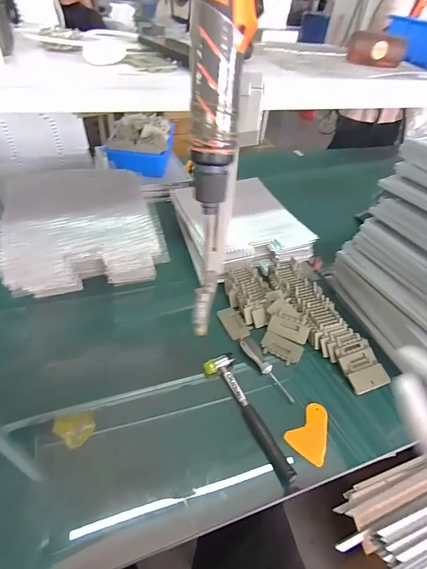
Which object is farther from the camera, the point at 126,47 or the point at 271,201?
the point at 271,201

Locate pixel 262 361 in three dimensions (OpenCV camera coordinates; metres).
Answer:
(0.099, 0.153, 0.642)

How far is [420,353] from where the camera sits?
350 millimetres

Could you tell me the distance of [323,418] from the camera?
0.59m

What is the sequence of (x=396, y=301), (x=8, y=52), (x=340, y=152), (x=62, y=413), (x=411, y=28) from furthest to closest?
1. (x=340, y=152)
2. (x=62, y=413)
3. (x=411, y=28)
4. (x=396, y=301)
5. (x=8, y=52)

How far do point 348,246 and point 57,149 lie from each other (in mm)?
774

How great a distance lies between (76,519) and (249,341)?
3.909 ft

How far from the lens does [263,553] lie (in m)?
0.63

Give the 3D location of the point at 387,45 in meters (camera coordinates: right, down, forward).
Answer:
(0.311, -0.428, 0.574)

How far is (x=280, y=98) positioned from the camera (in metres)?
1.80

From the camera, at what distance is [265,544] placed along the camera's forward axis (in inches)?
24.83

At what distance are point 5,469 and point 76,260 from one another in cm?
98.8

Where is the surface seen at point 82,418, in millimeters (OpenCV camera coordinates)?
(-406, 418, 999)

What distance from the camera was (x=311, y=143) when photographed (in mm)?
1709

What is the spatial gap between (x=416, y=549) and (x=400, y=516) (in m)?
0.05

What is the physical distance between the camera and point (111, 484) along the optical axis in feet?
4.54

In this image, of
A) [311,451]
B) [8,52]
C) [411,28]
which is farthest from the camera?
[411,28]

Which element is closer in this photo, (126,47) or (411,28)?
(126,47)

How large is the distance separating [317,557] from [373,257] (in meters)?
0.98

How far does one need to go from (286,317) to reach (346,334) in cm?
13.2

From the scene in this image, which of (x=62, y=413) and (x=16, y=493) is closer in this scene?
(x=62, y=413)

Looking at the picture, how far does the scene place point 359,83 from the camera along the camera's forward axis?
167.5 cm

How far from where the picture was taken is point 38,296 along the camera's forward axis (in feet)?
2.36
